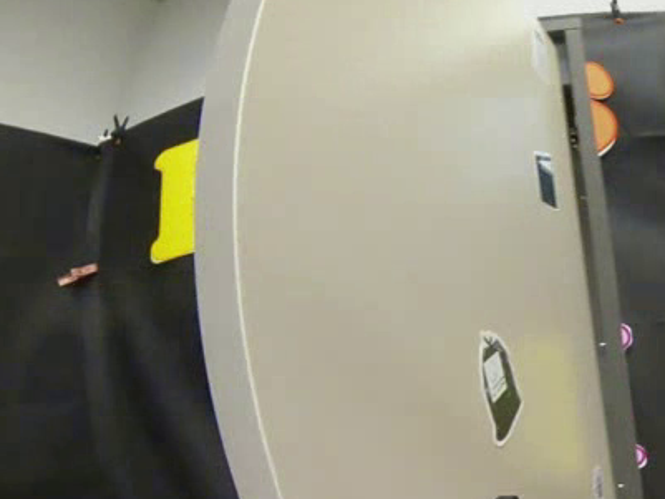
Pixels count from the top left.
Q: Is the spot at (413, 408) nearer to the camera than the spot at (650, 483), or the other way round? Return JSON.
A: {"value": "spot at (413, 408)"}
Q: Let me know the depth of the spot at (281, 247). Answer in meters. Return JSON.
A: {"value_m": 0.136}
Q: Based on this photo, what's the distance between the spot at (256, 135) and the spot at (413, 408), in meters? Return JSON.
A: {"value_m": 0.104}
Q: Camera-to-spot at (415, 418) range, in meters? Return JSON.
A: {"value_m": 0.162}
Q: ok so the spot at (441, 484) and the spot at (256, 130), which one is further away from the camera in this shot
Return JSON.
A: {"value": "spot at (441, 484)"}
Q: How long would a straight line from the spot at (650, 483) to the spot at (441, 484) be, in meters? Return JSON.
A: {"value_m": 0.768}
